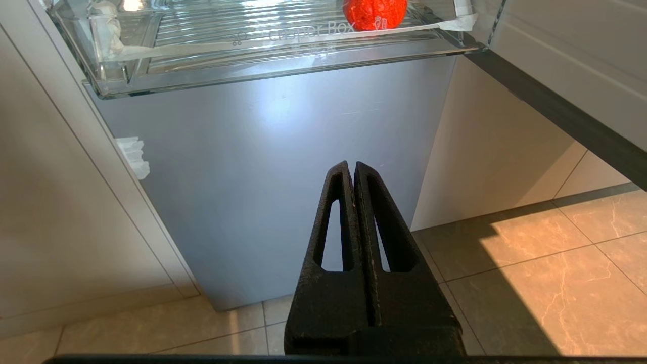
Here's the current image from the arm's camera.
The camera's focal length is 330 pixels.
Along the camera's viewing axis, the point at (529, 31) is 14.0 in out.
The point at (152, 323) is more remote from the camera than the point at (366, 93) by 16.4 in.
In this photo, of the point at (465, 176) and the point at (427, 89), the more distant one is the point at (465, 176).
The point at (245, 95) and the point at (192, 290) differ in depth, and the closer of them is the point at (245, 95).
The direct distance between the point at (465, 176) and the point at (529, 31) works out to 25.6 in.
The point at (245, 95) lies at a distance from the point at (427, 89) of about 13.5 in.
